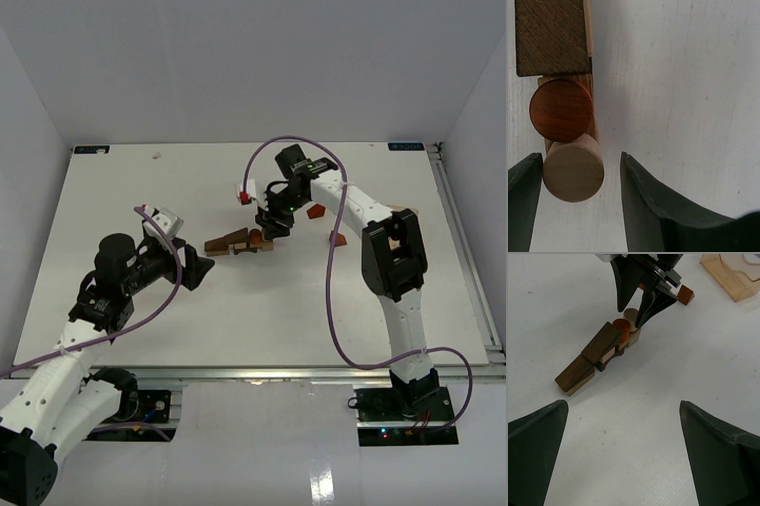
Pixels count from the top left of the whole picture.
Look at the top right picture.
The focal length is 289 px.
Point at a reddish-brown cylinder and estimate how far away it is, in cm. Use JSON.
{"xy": [561, 109], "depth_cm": 13.1}
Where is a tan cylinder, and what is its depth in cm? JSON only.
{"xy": [572, 168], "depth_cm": 13.7}
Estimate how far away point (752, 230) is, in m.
0.034
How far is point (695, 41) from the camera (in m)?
0.198
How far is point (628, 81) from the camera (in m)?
0.203
